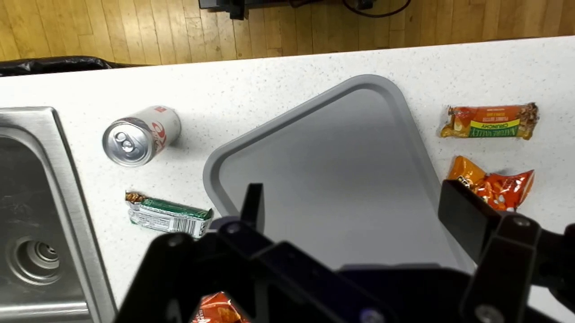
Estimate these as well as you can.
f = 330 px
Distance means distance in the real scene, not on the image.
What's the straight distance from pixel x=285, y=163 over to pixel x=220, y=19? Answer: I get 97.0 centimetres.
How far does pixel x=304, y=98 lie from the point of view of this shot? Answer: Maybe 45.3 centimetres.
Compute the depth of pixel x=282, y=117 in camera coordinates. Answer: Around 44.2 centimetres.
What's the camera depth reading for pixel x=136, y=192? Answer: 49.2 centimetres or so.
